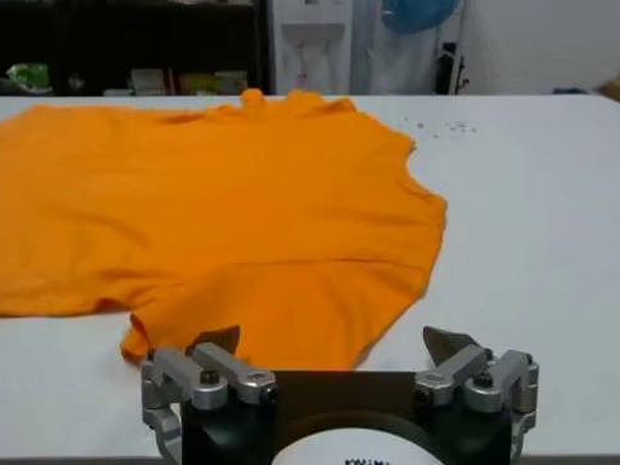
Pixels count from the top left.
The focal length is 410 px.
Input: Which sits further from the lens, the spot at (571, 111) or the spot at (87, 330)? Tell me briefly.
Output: Looks like the spot at (571, 111).
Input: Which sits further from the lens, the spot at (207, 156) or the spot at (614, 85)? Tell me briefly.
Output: Looks like the spot at (614, 85).
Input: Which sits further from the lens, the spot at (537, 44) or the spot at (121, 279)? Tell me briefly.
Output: Looks like the spot at (537, 44).
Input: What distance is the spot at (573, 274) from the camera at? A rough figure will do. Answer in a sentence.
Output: That's 29cm.
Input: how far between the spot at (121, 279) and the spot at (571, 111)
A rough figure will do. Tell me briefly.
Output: ~64cm
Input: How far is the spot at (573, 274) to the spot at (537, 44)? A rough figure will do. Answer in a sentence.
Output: It's about 210cm.
